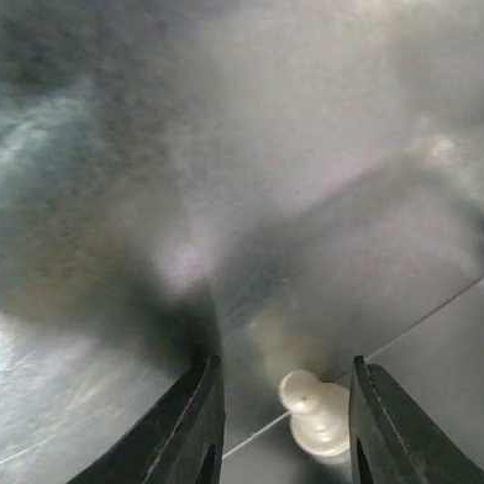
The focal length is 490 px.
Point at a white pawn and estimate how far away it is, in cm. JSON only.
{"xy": [330, 405], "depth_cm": 7.2}
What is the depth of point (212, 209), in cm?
7.4
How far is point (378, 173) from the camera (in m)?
0.09
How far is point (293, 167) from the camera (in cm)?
7.7
